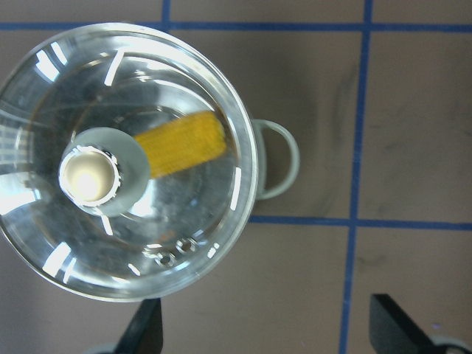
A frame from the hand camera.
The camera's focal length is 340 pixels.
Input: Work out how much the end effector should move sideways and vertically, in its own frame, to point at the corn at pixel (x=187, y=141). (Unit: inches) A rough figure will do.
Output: 2 in to the left, 3 in up.
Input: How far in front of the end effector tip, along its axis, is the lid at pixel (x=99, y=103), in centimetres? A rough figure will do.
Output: 18 cm.
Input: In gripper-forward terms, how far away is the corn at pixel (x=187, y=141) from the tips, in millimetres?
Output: 169 mm.
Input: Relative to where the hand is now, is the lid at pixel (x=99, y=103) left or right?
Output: Left.
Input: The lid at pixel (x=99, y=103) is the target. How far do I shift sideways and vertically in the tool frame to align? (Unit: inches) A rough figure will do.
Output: 6 in to the left, 4 in up.
